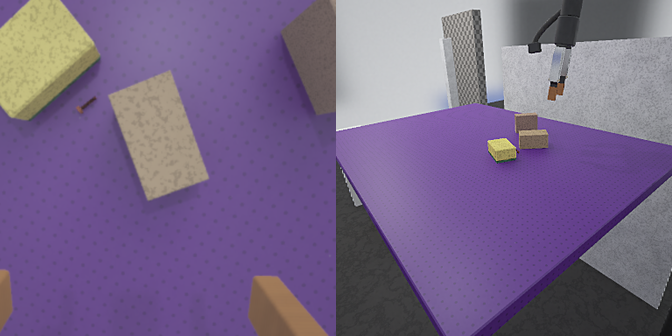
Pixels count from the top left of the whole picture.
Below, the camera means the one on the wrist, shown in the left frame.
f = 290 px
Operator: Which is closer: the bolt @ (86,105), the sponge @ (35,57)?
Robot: the sponge
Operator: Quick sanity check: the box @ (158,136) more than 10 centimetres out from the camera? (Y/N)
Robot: Y
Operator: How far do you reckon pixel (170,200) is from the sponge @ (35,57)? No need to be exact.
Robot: 17 centimetres
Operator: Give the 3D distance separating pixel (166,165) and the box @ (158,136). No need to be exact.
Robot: 2 centimetres
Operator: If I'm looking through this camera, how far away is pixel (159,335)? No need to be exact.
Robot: 28 centimetres
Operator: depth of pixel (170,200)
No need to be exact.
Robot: 27 centimetres
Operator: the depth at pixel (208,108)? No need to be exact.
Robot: 27 centimetres
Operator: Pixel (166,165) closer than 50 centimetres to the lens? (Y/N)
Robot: Y
